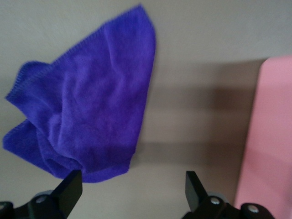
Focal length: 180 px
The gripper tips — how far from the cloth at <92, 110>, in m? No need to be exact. 0.09
